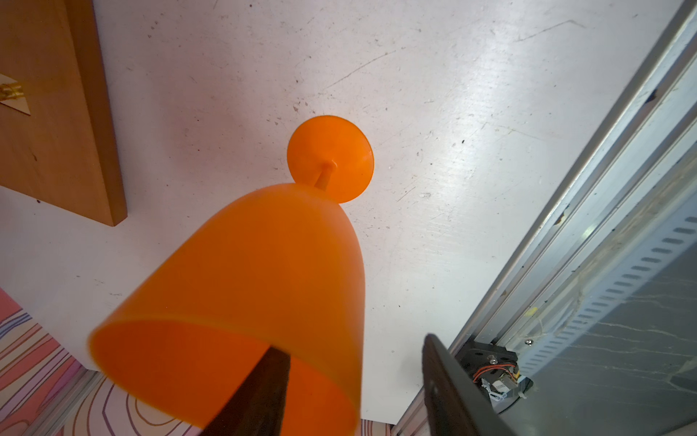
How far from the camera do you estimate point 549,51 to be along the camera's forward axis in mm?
153

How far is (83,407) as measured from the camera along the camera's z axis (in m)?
0.540

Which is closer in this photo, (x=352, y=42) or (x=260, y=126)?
(x=352, y=42)

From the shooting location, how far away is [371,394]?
46.0cm

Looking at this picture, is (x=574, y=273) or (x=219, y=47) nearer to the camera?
(x=219, y=47)

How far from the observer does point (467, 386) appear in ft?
0.229

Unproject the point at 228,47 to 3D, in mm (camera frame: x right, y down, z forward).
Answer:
(-86, -110, 171)

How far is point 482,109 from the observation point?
0.175 meters

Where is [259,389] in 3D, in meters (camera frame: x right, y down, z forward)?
(-0.026, 0.047, 0.070)

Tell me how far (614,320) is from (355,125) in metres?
0.352

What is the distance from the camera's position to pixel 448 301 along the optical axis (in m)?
0.291

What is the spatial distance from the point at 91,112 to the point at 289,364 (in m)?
0.238

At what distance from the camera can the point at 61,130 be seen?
0.197 metres

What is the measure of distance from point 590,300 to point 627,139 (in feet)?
0.561

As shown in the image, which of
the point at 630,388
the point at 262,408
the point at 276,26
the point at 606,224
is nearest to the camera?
the point at 262,408

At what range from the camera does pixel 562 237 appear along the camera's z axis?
0.225 metres

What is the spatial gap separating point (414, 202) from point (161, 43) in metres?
0.227
